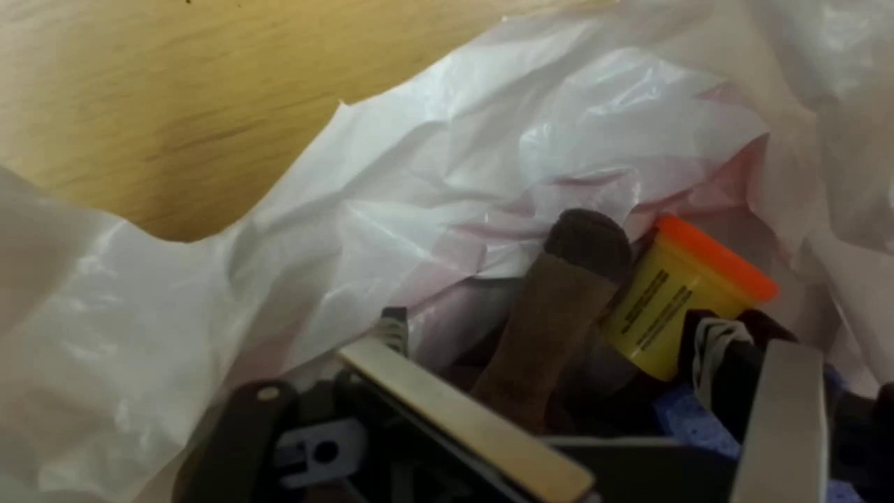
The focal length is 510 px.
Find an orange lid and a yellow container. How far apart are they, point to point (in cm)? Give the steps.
Orange lid: at (712, 253), depth ≈ 16.9 cm
Yellow container: at (693, 276), depth ≈ 17.1 cm
Difference in the image plane ≈ 0.9 cm
Depth difference = 17.1 - 16.9 = 0.2 cm
Total distance = √(difference in the image plane² + depth difference²) = √(0.9² + 0.2²) = 0.9 cm
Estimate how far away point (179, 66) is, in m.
0.179
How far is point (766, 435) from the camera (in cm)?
8.8
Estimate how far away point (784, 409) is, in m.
0.097
